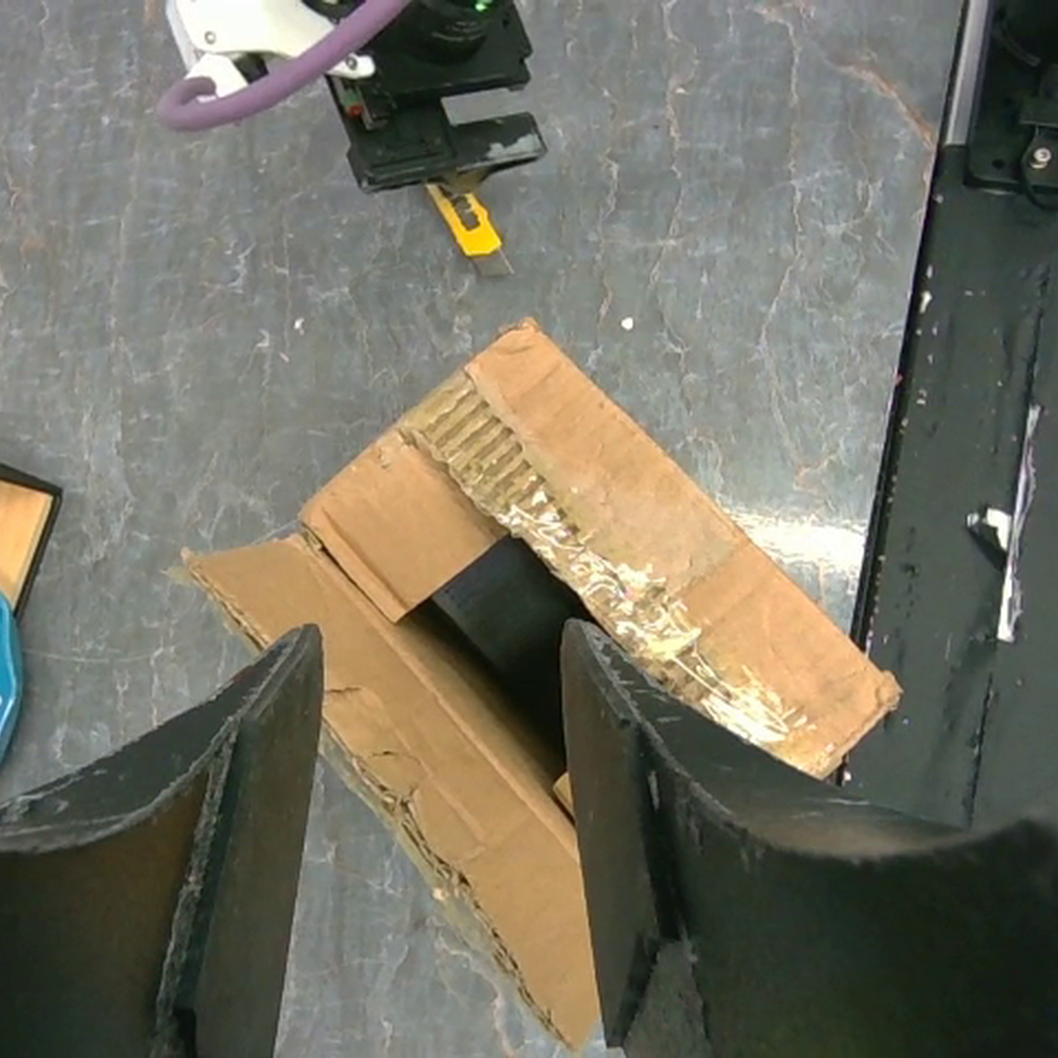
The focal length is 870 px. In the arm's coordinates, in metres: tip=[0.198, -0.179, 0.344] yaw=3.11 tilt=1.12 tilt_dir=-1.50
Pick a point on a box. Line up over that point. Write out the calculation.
Box: at (516, 450)
Where the gripper would land: (577, 701)
Gap right in the picture ≈ 0.000 m
Gap up in the picture ≈ 0.071 m
Picture right, in the arm's axes = (cos(yaw), sin(yaw)) = (cos(3.11), sin(3.11)) = (-1.000, 0.032)
Picture up, in the arm's axes = (-sin(yaw), cos(yaw)) = (-0.032, -1.000)
Move = gap right · picture right + gap up · picture up = 0.000 · (-1.000, 0.032) + 0.071 · (-0.032, -1.000) = (-0.002, -0.071) m
Target = tip + move = (0.198, -0.179) + (-0.002, -0.071) = (0.196, -0.250) m
Distance to move = √((-0.002)² + (-0.071)²) = 0.071 m
Already lined up (within 0.02 m)? 0.071 ≥ 0.02, so no
